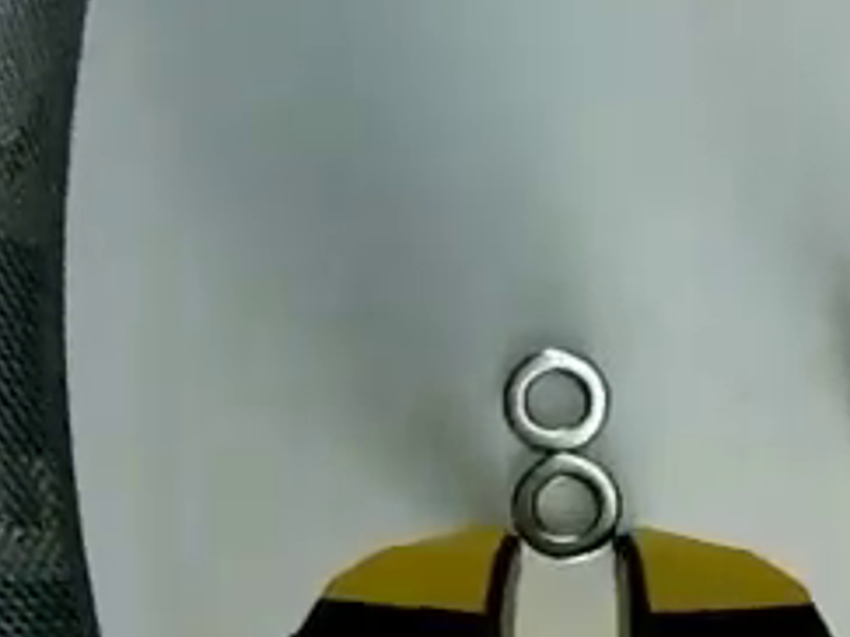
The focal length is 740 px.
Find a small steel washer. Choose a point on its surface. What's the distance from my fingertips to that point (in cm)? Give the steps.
Where the fingertips would meet: at (589, 515), depth ≈ 12.8 cm
Small steel washer: at (540, 365), depth ≈ 13.5 cm
Ahead = object depth − fingertip depth = 13.5 − 12.8 = 0.7 cm
Right of the fingertips ≈ -0.9 cm
Down from the fingertips ≈ -2.7 cm
Total distance = √(ahead² + right² + down²) = √(0.7² + (-0.9)² + (-2.7)²) = 2.9 cm
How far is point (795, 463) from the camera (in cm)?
12.8
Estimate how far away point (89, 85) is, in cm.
16.4
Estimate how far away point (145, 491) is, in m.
0.13
